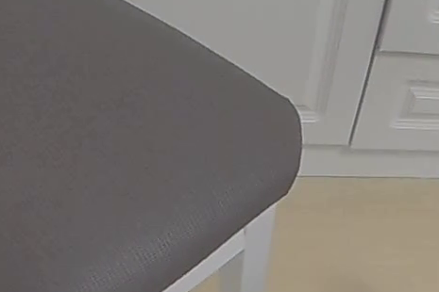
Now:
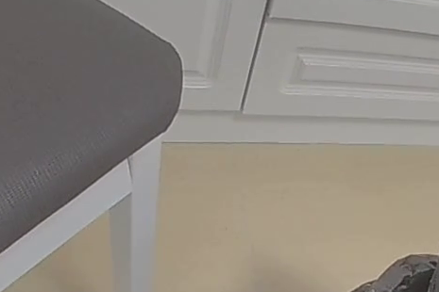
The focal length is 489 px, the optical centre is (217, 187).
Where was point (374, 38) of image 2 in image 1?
out of view
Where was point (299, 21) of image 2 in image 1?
[410, 53]
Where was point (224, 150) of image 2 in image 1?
[331, 184]
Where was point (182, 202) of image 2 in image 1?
[288, 238]
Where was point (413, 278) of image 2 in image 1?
out of view
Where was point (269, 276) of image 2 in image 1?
out of view
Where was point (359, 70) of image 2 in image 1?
out of view
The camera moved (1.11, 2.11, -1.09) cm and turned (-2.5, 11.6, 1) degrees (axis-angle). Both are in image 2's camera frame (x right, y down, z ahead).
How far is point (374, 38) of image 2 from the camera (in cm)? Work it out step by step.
Match in image 1: out of view, so can't triangulate
Depth by eye: about 66.1 cm
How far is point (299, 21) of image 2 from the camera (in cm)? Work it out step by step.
Match in image 1: (410, 53)
Lens distortion: too large to triangulate
Depth by eye: about 62.3 cm
